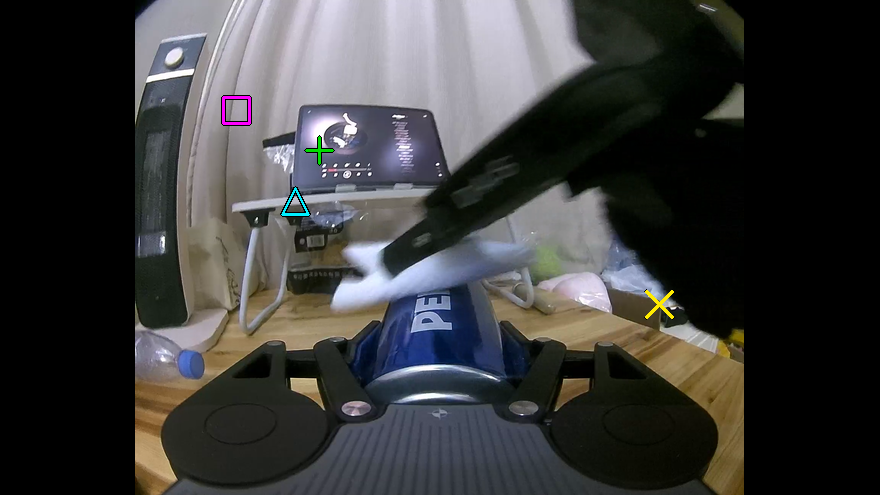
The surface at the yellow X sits 0.52 m from the camera.
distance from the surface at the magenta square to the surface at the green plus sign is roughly 0.49 m
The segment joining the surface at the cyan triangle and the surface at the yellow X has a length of 0.76 m.
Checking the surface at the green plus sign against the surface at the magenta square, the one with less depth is the surface at the green plus sign.
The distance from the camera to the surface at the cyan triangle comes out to 0.34 m.
